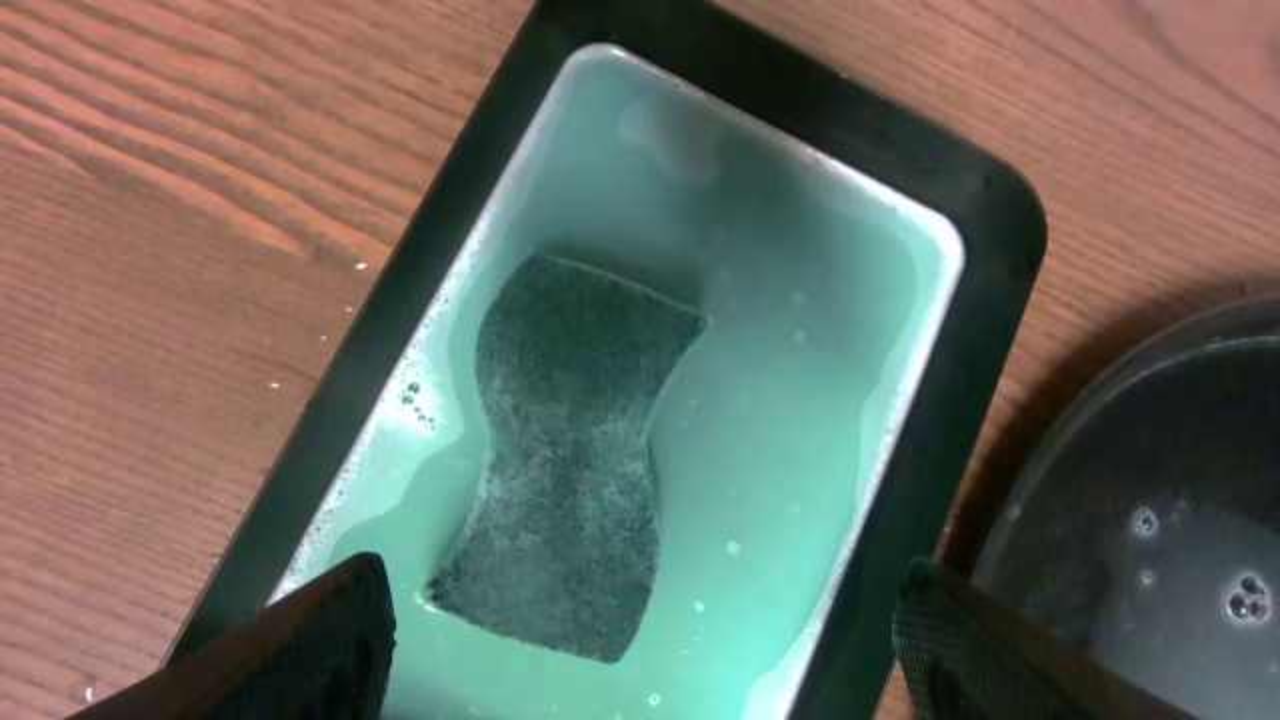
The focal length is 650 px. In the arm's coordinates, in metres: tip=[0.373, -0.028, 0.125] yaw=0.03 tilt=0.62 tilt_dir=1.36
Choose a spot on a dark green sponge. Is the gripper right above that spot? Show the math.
Dark green sponge: at (545, 579)
Spot straight below the gripper: (585, 521)
Gap right in the picture ≈ -0.011 m
Gap up in the picture ≈ -0.016 m
Picture right, in the arm's axes = (cos(yaw), sin(yaw)) = (cos(0.03), sin(0.03)) = (1.000, 0.030)
Picture up, in the arm's axes = (-sin(yaw), cos(yaw)) = (-0.030, 1.000)
Move = gap right × picture right + gap up × picture up = -0.011 × (1.000, 0.030) + (-0.016) × (-0.030, 1.000) = (-0.011, -0.016) m
Goal = tip + move = (0.373, -0.028) + (-0.011, -0.016) = (0.362, -0.044) m
Length of the move = √((-0.011)² + (-0.016)²) = 0.019 m
Lined up (within 0.02 m)? 0.019 < 0.02, so yes
